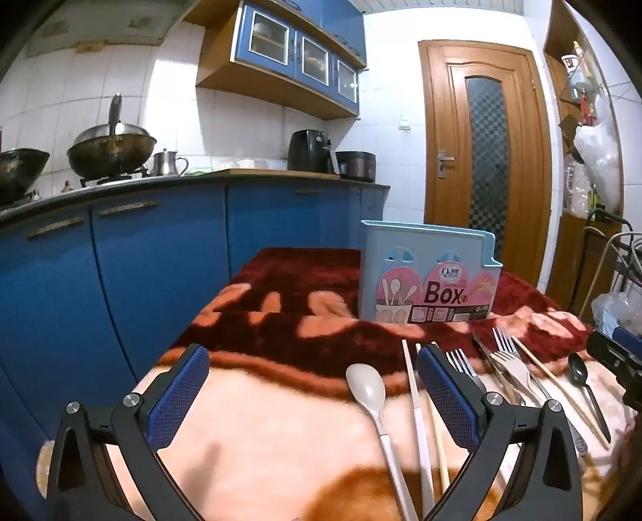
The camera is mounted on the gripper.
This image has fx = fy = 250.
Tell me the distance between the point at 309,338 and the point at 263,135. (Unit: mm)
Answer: approximately 1373 millimetres
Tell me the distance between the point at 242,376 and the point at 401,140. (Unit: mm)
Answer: approximately 1687 millimetres
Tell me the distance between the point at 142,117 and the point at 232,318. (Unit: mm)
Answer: approximately 1051 millimetres
